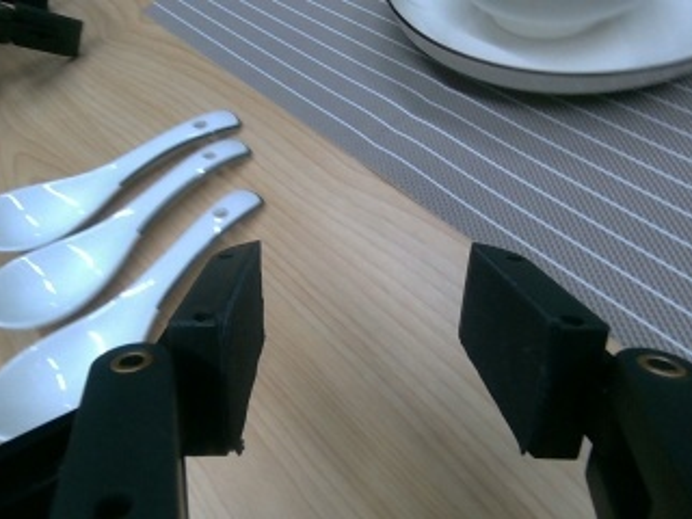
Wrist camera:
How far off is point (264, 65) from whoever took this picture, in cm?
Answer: 27.1 cm
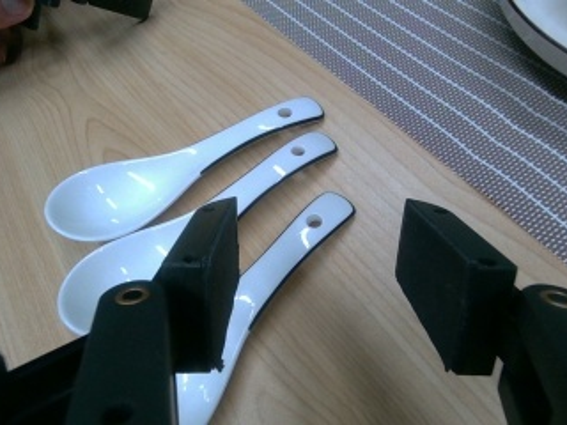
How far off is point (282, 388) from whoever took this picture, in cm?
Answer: 14.1 cm
